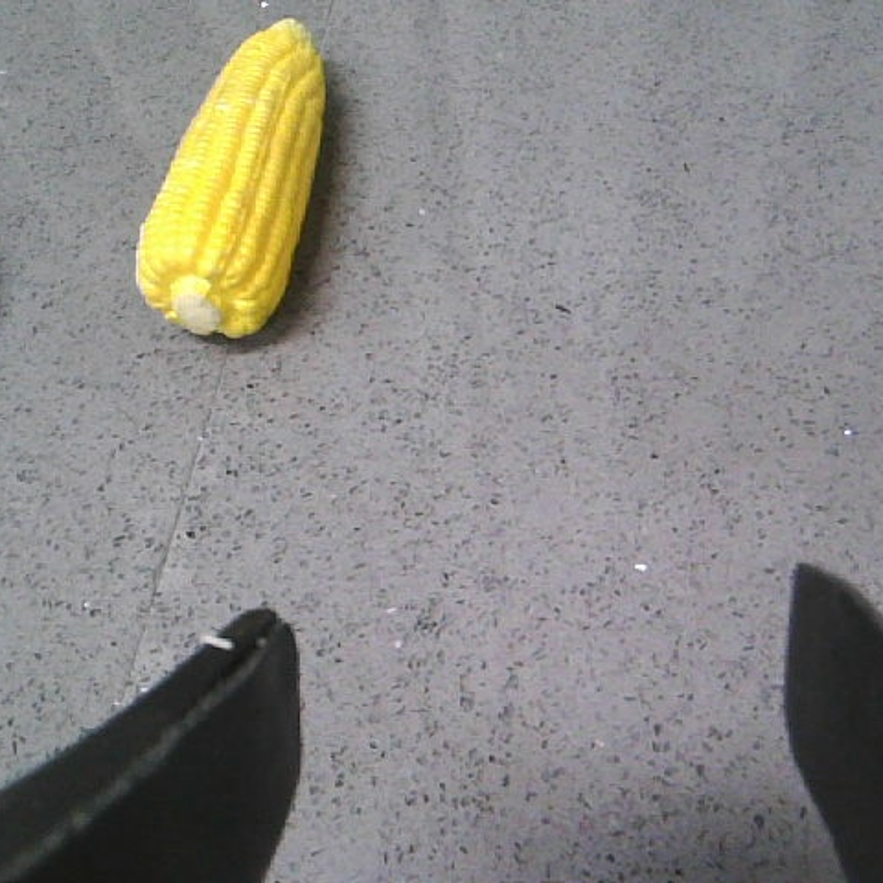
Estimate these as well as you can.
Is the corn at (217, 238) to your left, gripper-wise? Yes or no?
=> Yes
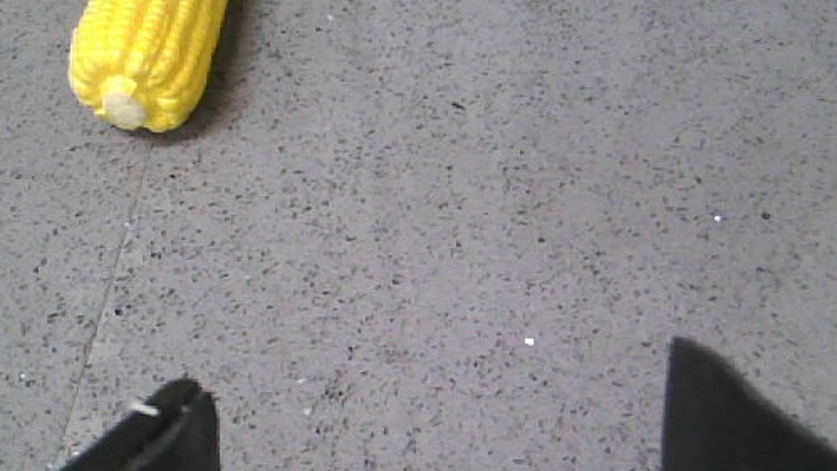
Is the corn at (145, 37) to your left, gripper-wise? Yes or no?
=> Yes
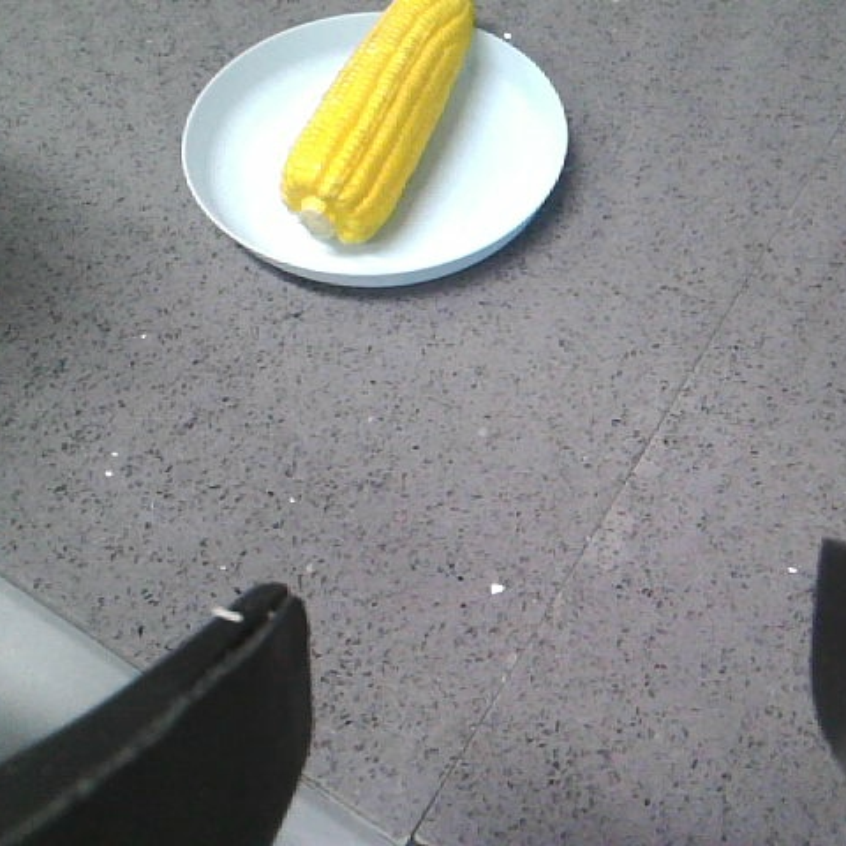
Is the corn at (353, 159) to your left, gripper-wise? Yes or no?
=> Yes
